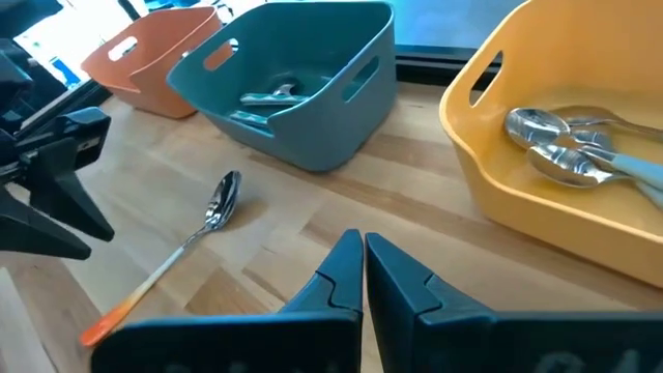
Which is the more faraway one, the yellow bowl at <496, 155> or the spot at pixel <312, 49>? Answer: the spot at pixel <312, 49>
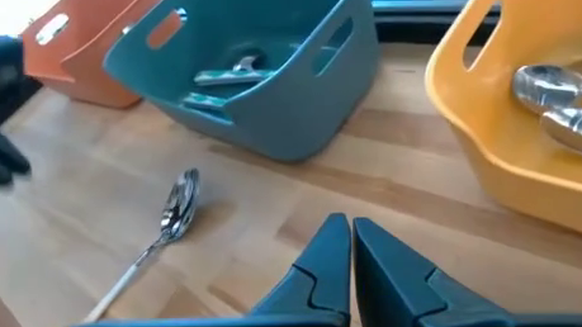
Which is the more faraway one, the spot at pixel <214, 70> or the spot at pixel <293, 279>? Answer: the spot at pixel <214, 70>
